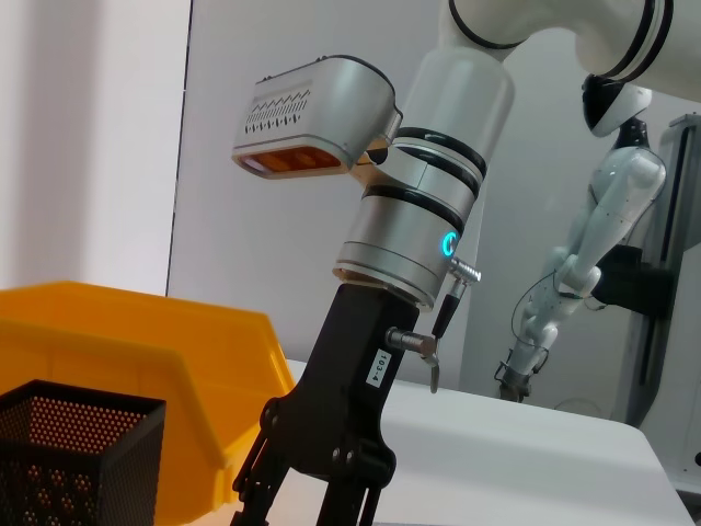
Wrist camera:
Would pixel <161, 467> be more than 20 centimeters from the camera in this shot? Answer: Yes
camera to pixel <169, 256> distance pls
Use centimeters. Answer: Approximately 89.7 centimeters.
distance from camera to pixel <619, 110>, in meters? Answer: 1.936 meters from the camera.
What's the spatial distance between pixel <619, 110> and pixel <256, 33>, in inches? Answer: My estimate is 56.0 inches.
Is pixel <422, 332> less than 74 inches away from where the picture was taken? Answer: Yes
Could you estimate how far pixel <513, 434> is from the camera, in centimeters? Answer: Looks like 67.4 centimeters.
